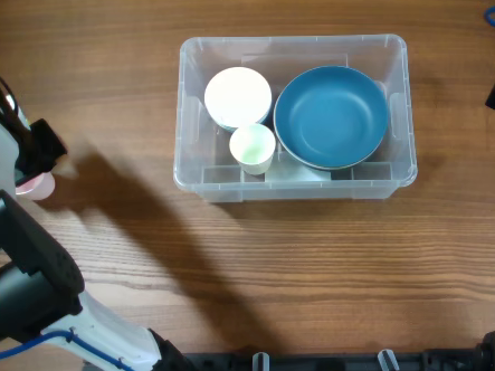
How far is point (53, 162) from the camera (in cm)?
81.1
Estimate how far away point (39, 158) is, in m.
0.769
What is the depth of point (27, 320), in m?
0.486
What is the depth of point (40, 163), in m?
0.785
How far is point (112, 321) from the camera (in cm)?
61.2
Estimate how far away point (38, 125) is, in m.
0.794
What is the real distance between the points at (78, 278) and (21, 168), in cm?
33.4
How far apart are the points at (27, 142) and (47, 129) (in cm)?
9.6
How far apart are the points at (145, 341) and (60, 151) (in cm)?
33.5
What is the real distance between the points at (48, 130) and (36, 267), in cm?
39.4
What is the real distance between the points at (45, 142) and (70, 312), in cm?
38.4
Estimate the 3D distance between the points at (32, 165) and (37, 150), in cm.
3.3
